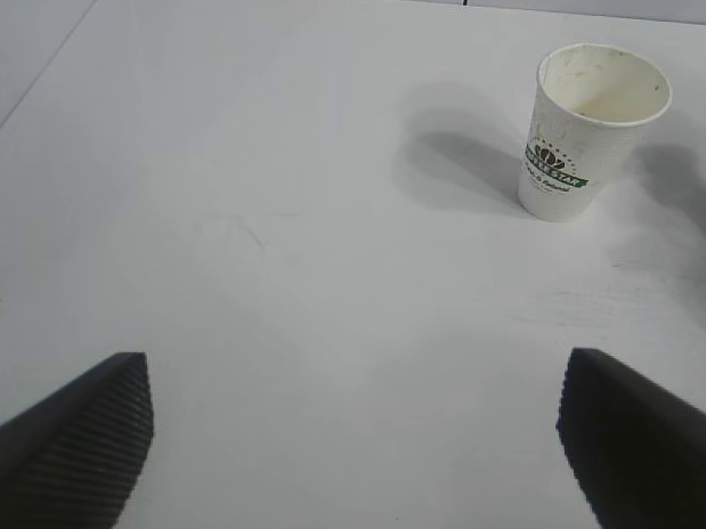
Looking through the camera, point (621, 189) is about 50.3 cm away.
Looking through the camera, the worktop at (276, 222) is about 47.9 cm away.
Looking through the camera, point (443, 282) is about 44.7 cm away.
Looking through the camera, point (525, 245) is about 46.7 cm away.
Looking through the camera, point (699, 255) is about 46.3 cm away.
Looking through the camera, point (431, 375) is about 40.2 cm away.
